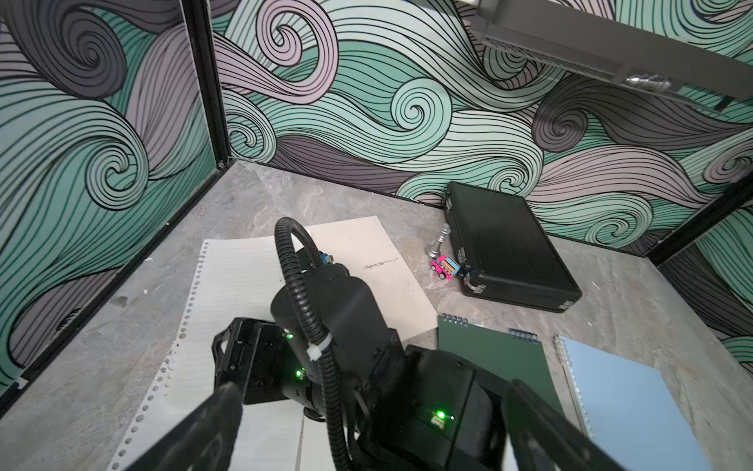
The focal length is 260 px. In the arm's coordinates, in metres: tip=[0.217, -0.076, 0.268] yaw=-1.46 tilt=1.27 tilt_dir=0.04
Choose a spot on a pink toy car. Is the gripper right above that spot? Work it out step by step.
Pink toy car: at (443, 265)
Spot straight below the gripper: below the image
Error right in the image: about 0.193 m
Error up in the image: about 0.294 m
Image right, in the arm's axes = (cos(yaw), sin(yaw)) = (cos(-1.46), sin(-1.46)) = (0.111, -0.994)
Image up, in the arm's axes = (-sin(yaw), cos(yaw)) = (0.994, 0.111)
Move = error right * image right + error up * image up = 0.193 * (0.111, -0.994) + 0.294 * (0.994, 0.111) = (0.314, -0.159) m
Goal = tip + move = (0.217, -0.076) + (0.314, -0.159) = (0.531, -0.235) m
Distance to move = sqrt(0.314^2 + (-0.159)^2) = 0.352 m
Lined up (within 0.02 m)? 0.352 >= 0.02, so no
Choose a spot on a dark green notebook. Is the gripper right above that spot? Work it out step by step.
Dark green notebook: at (511, 355)
Spot straight below the gripper: below the image
Error right in the image: about 0.285 m
Error up in the image: about 0.147 m
Image right, in the arm's axes = (cos(yaw), sin(yaw)) = (cos(-1.46), sin(-1.46)) = (0.111, -0.994)
Image up, in the arm's axes = (-sin(yaw), cos(yaw)) = (0.994, 0.111)
Move = error right * image right + error up * image up = 0.285 * (0.111, -0.994) + 0.147 * (0.994, 0.111) = (0.178, -0.267) m
Goal = tip + move = (0.217, -0.076) + (0.178, -0.267) = (0.395, -0.343) m
Distance to move = sqrt(0.178^2 + (-0.267)^2) = 0.321 m
Lined up (within 0.02 m)? 0.321 >= 0.02, so no
